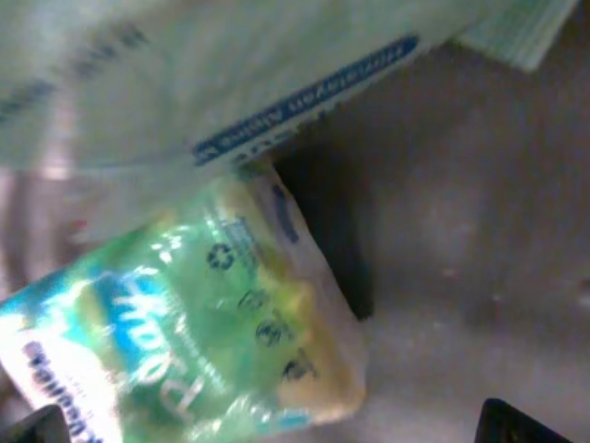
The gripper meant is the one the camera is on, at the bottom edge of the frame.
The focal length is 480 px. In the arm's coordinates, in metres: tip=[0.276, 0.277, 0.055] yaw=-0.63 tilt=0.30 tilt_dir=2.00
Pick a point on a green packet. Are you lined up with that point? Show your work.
Green packet: pixel (184, 339)
Spot straight below the gripper: (270, 428)
Error right in the picture ≈ -0.016 m
Error up in the picture ≈ 0.020 m
Picture right, in the arm's axes = (cos(yaw), sin(yaw)) = (cos(-0.63), sin(-0.63)) = (0.808, -0.589)
Picture up, in the arm's axes = (-sin(yaw), cos(yaw)) = (0.589, 0.808)
Move = error right × picture right + error up × picture up = -0.016 × (0.808, -0.589) + 0.020 × (0.589, 0.808) = (-0.001, 0.026) m
New position = tip + move = (0.276, 0.277) + (-0.001, 0.026) = (0.275, 0.303) m
Distance to move = √((-0.001)² + 0.026²) = 0.026 m
Lined up (within 0.02 m)? 0.026 ≥ 0.02, so no
